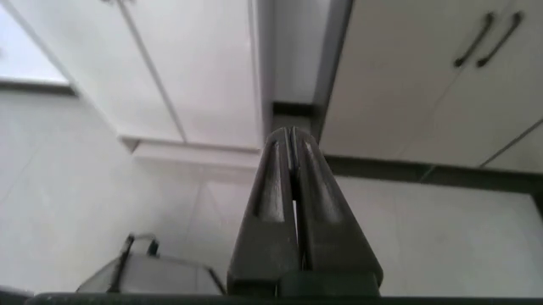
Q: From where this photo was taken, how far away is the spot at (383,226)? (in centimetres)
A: around 101.4 cm
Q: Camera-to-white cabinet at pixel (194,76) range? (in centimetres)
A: around 83.1 cm
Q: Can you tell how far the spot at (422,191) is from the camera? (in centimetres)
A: around 107.0 cm
